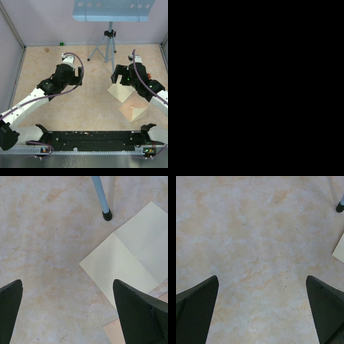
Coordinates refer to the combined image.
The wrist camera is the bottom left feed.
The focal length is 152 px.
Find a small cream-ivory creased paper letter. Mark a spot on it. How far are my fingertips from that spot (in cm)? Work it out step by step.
Where the fingertips would meet: pixel (67, 282), depth ≈ 14.9 cm
Small cream-ivory creased paper letter: pixel (140, 251), depth ≈ 32.0 cm
Ahead = object depth - fingertip depth = 32.0 - 14.9 = 17.1 cm
Right of the fingertips ≈ 15.0 cm
Down from the fingertips ≈ -4.1 cm
Total distance = sqrt(ahead^2 + right^2 + down^2) = sqrt(17.1^2 + 15.0^2 + (-4.1)^2) = 23.1 cm
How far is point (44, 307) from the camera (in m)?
0.38
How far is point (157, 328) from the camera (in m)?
0.07
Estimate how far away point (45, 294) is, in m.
0.38
